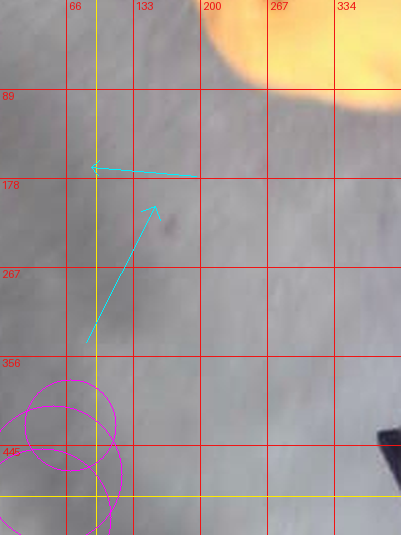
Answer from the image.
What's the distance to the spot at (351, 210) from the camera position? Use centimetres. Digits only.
29.1
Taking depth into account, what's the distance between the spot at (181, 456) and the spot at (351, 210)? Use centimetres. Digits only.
12.4
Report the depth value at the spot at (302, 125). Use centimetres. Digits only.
28.6
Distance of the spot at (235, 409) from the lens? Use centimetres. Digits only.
34.2
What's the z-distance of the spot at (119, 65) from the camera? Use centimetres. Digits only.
30.7
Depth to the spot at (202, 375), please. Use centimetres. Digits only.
34.3
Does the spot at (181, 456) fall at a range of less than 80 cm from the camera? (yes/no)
yes
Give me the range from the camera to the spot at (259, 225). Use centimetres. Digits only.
30.8
